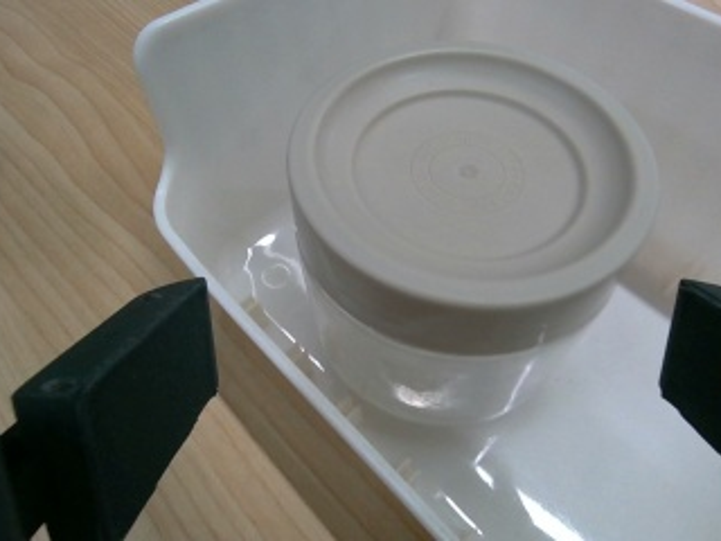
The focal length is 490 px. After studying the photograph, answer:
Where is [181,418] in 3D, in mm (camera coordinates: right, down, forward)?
(-29, 24, 82)

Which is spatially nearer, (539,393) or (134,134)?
(539,393)

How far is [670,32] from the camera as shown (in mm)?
138

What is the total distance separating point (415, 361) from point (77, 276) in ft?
0.503

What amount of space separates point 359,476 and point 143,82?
131mm

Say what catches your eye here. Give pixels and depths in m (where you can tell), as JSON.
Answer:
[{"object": "white bin", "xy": [197, 136], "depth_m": 0.157}, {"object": "lidded jar", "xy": [467, 226]}]

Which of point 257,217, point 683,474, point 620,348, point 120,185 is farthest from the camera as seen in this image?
point 120,185

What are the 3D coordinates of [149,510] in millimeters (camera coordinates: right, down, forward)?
(-63, 73, 152)

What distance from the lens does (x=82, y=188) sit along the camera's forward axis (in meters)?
0.227

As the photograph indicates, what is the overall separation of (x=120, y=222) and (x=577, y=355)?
192mm

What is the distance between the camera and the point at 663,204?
16.5 cm

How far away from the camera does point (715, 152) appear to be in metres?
0.144

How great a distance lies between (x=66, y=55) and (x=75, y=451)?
0.964 ft

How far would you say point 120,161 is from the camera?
235 millimetres

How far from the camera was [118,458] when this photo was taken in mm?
66

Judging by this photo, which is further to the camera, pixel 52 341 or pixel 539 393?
pixel 52 341

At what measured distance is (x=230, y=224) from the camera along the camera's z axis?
7.52 inches

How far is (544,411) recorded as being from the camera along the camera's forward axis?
160mm
